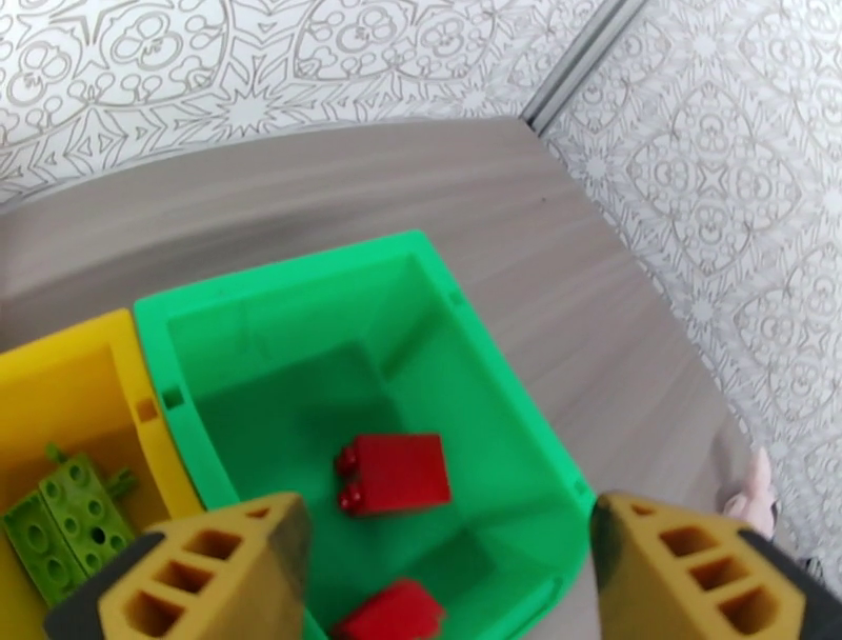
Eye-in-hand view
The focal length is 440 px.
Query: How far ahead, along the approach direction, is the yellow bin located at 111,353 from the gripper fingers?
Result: Around 3.2 centimeters to go.
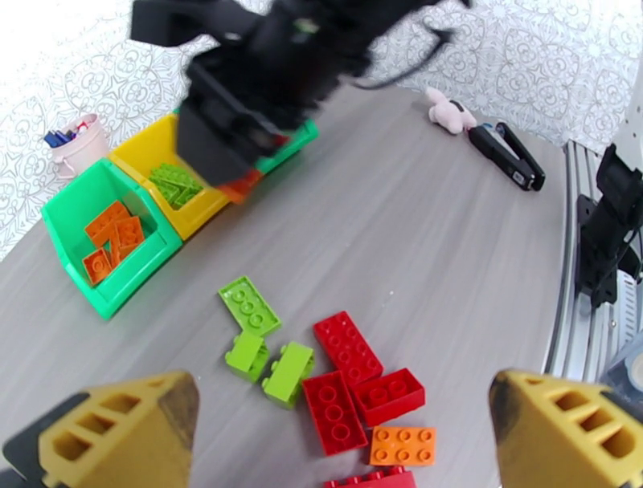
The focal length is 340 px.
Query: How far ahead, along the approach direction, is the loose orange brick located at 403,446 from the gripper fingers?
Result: Around 5.1 centimeters to go.
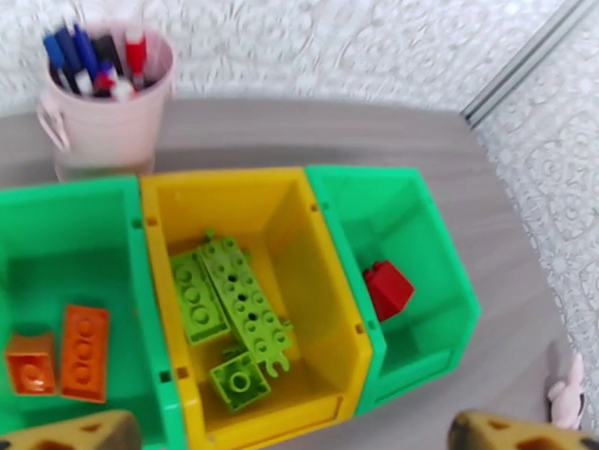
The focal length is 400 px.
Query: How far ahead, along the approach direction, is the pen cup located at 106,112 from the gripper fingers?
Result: Around 16.7 centimeters to go.
